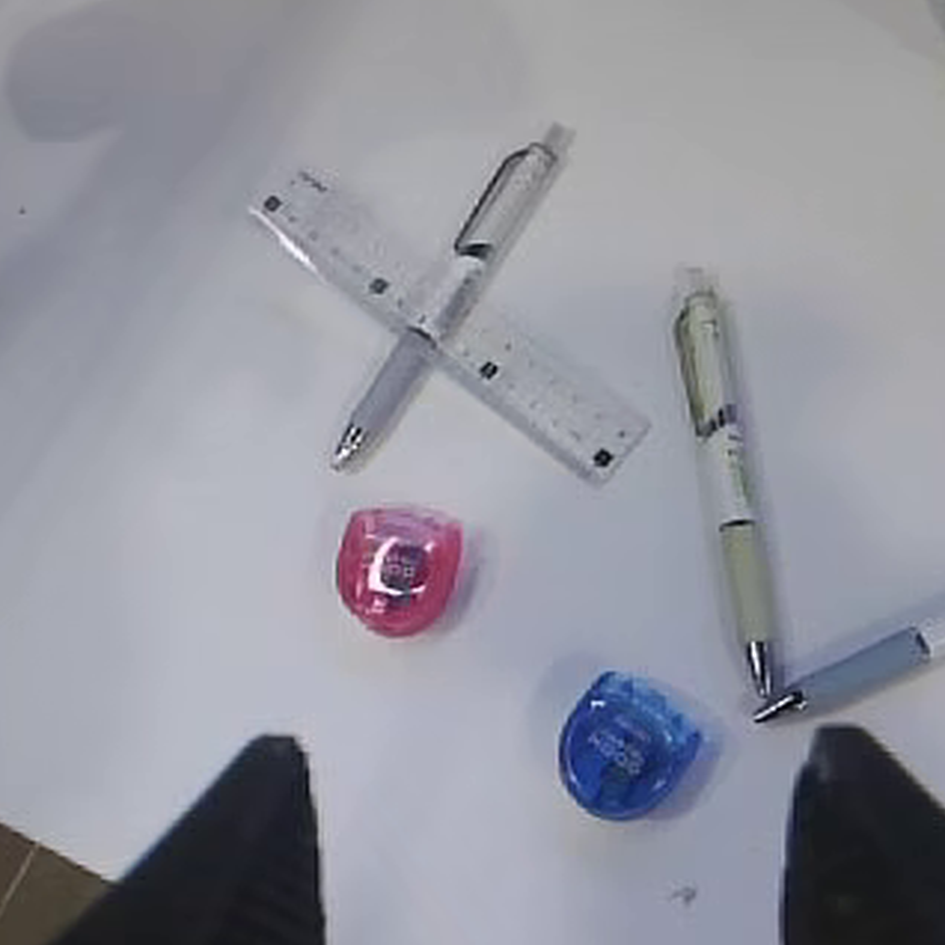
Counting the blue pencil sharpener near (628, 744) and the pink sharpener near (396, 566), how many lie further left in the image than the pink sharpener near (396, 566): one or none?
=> none
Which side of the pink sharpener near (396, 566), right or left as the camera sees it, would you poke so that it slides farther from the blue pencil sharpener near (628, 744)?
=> right
